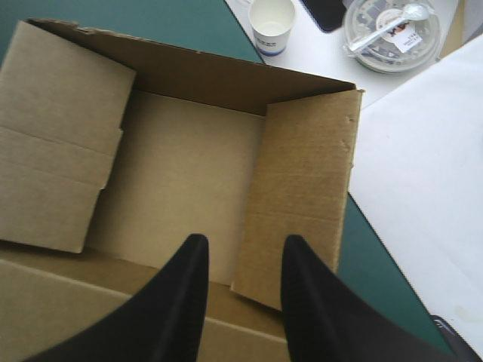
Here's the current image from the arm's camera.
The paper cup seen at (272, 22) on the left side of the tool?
no
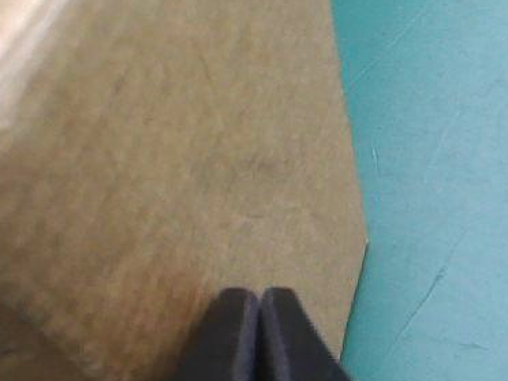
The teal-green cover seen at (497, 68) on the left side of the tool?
no
